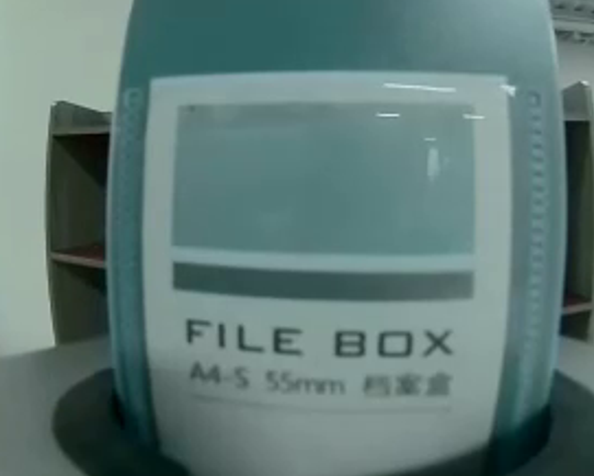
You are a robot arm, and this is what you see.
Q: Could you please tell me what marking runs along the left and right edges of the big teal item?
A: Columns of small raised marks
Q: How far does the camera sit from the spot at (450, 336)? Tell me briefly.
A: Somewhere near 5.8 cm.
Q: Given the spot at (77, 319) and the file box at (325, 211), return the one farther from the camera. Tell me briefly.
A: Looks like the spot at (77, 319).
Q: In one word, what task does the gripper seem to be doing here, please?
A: Grasping
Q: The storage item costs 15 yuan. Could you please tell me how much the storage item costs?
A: 15 yuan
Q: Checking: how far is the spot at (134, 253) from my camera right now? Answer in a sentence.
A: The spot at (134, 253) sits about 6.7 cm away.
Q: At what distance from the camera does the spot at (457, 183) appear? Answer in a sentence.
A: That's 5.4 cm.
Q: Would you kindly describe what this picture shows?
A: A close-up view shows a teal object with a pale printed label, with a pale wall and wooden shelves behind it.
